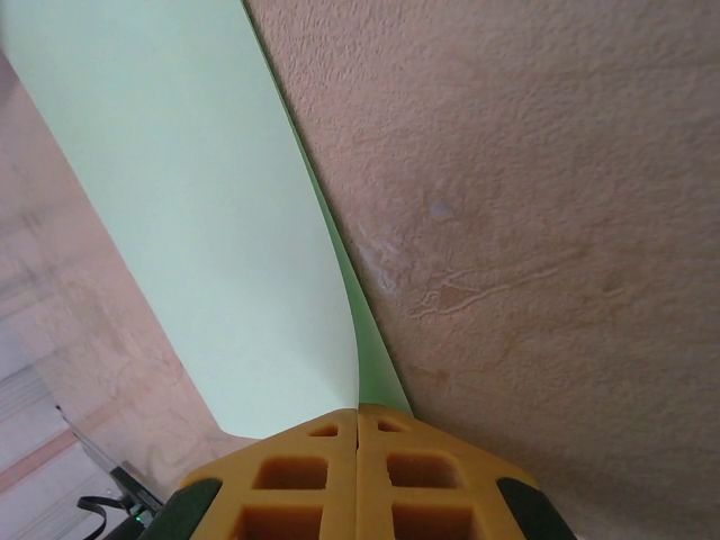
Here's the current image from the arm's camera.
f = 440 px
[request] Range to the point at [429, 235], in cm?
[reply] 6.8
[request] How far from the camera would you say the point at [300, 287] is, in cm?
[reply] 9.5
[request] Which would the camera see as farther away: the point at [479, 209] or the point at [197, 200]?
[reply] point at [197, 200]
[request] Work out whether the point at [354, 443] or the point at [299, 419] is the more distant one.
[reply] point at [299, 419]
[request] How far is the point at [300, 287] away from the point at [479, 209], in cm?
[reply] 4.6
